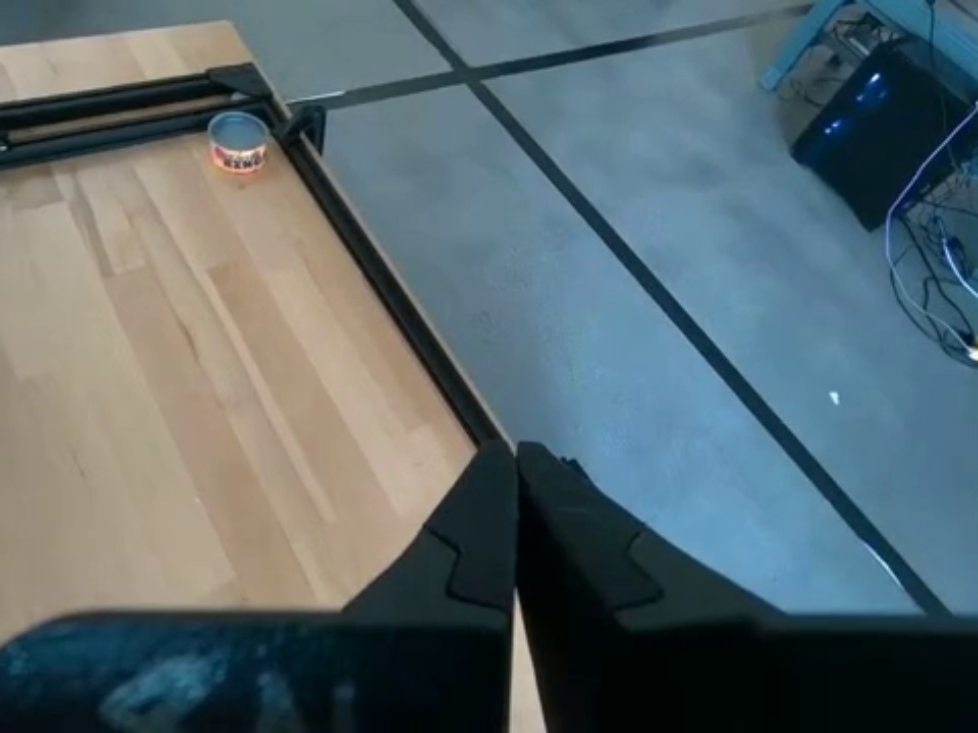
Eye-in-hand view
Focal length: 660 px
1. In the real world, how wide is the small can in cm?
6 centimetres
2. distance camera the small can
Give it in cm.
72 centimetres
